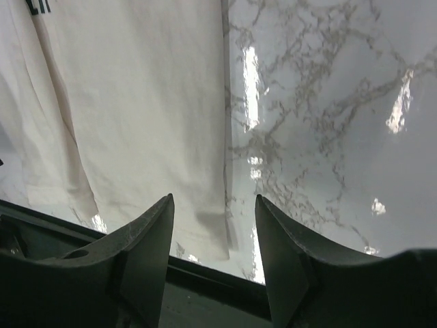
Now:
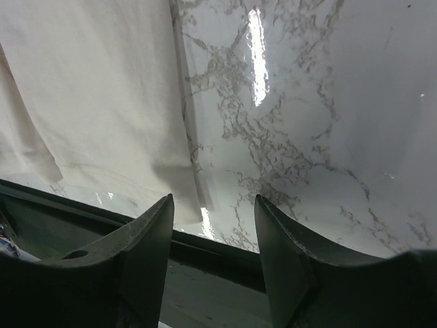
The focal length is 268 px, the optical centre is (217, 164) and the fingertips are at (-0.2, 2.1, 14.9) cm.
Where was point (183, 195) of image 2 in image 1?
[215, 237]
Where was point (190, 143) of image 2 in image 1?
[226, 195]
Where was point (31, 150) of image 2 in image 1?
[75, 188]
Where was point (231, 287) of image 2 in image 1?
[245, 317]
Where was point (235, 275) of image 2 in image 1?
[250, 307]
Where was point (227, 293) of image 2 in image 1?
[240, 323]
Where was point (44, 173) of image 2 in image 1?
[83, 209]
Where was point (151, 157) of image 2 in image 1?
[195, 206]
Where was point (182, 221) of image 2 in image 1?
[212, 258]
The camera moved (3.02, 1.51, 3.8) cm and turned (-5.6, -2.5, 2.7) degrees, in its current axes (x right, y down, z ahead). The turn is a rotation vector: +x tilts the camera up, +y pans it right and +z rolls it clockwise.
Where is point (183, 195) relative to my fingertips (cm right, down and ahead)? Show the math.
In image 1: (215, 237)
Lens distortion: small
With the camera's turn undone = (215, 237) rotated by (5.6, 2.5, -2.7) degrees = (229, 209)
Parallax in x = 229 - 183 = 46 px
Pixels from centre = 229 - 217 = 12 px
Depth = (focal length * move right - pixels from centre * move ahead) / parallax = (268 * 3.02 - 12 * 3.8) / 46 = (809.36 - 45.6) / 46 = 763.76 / 46 = 16.6 cm
Right of the camera = (x - centre x) * depth / focal length = (183 - 217) * 16.6 / 268 = -2.1 cm
Down from the camera = (y - centre y) * depth / focal length = (195 - 164) * 16.6 / 268 = 1.9 cm
Offset = (right, down, depth) - fingertips = (-2.1, 1.9, 16.6) - (-0.2, 2.1, 14.9) = (-1.9, -0.2, 1.7) cm
Between the fingers? maybe
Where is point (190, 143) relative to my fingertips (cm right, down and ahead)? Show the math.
In image 1: (226, 195)
Lens distortion: small
With the camera's turn undone = (226, 195) rotated by (5.6, 2.5, -2.7) degrees = (238, 168)
Parallax in x = 238 - 190 = 48 px
Pixels from centre = 238 - 217 = 21 px
Depth = (focal length * move right - pixels from centre * move ahead) / parallax = (268 * 3.02 - 21 * 3.8) / 48 = (809.36 - 79.8) / 48 = 729.56 / 48 = 15.2 cm
Right of the camera = (x - centre x) * depth / focal length = (190 - 217) * 15.2 / 268 = -1.5 cm
Down from the camera = (y - centre y) * depth / focal length = (143 - 164) * 15.2 / 268 = -1.2 cm
Offset = (right, down, depth) - fingertips = (-1.5, -1.2, 15.2) - (-0.2, 2.1, 14.9) = (-1.3, -3.3, 0.3) cm
Between the fingers? no
